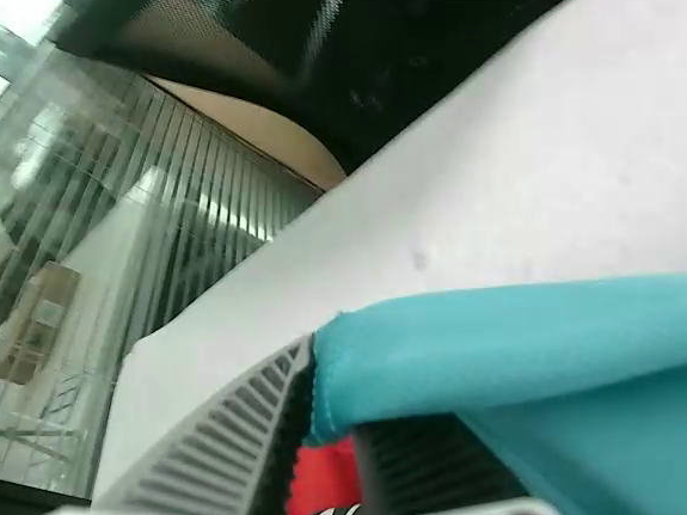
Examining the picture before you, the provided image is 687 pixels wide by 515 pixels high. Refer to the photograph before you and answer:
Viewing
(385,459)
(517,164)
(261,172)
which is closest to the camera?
(385,459)

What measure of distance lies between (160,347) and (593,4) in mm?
505

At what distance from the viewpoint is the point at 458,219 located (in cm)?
35.5

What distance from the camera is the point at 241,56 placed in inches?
22.88

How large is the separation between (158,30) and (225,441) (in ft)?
1.689

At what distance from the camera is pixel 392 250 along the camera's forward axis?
0.387 m

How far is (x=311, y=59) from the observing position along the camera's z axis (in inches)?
23.64

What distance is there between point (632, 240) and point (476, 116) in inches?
6.77

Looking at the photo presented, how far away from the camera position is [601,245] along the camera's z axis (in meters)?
0.272

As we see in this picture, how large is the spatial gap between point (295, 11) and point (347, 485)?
0.457 meters

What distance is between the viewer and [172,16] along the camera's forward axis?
504mm

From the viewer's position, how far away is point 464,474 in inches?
3.54

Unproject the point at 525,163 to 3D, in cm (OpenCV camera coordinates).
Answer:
(11.4, -5.9, 33.8)

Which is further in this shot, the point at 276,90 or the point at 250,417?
the point at 276,90

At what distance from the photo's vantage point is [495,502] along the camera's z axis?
82 mm

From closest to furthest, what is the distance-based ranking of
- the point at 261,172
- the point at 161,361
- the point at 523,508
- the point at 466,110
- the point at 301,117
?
the point at 523,508
the point at 466,110
the point at 161,361
the point at 301,117
the point at 261,172

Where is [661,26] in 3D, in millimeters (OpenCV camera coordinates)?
(187, -136, 313)

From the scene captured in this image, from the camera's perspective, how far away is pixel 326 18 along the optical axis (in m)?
0.561

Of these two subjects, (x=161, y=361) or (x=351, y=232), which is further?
(x=161, y=361)

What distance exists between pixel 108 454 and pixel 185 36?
1.381ft

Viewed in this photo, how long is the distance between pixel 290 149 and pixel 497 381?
36.66 inches

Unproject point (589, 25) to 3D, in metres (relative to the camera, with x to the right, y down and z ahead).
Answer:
(0.165, -0.155, 0.358)

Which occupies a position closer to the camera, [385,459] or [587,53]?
[385,459]
